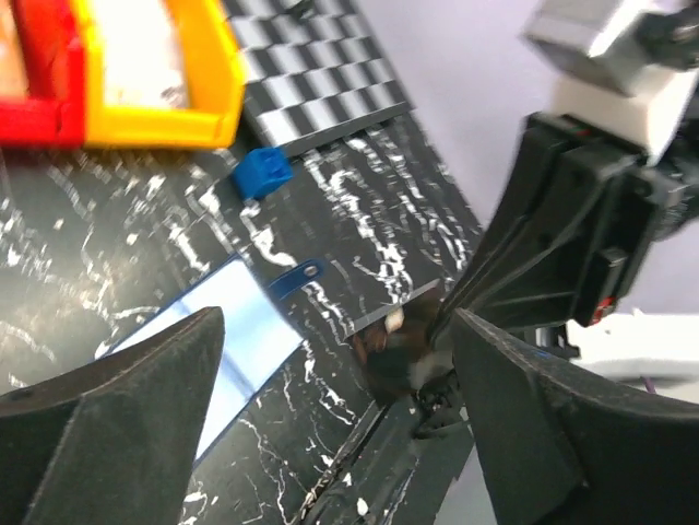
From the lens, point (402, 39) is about 657 millimeters away.
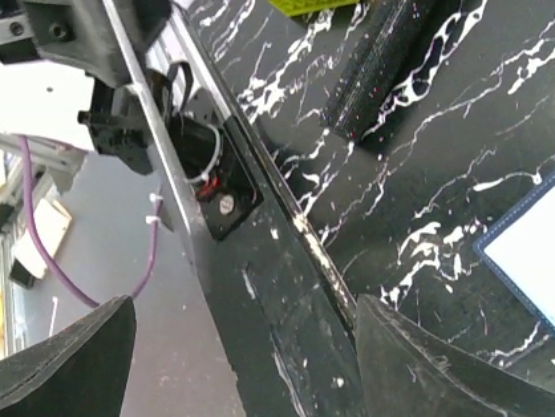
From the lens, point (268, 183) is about 498 millimeters away.
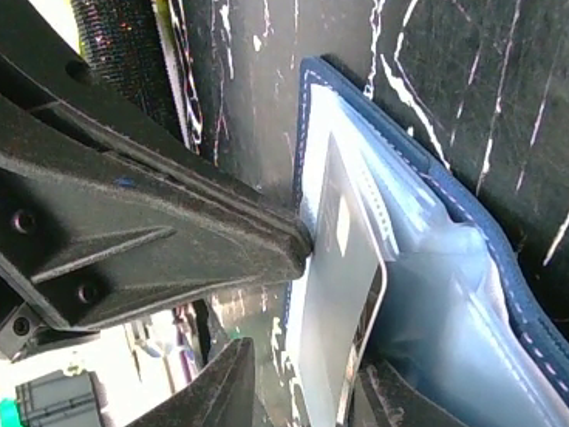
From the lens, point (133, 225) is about 168 millimeters away.
